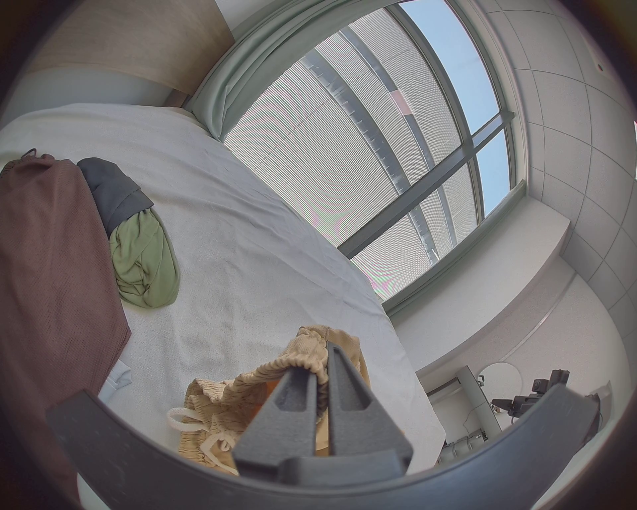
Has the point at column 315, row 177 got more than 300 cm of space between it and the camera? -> no
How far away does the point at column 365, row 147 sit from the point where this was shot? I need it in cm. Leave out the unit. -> 110.7
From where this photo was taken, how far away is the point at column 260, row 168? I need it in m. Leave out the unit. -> 1.032
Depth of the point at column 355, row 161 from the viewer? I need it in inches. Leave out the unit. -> 45.7
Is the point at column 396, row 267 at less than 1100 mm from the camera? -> no
